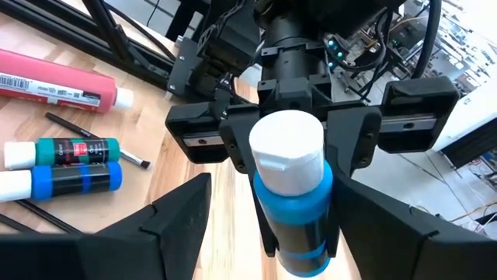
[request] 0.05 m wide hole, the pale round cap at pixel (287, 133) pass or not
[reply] Yes
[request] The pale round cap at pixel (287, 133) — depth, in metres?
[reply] 0.093
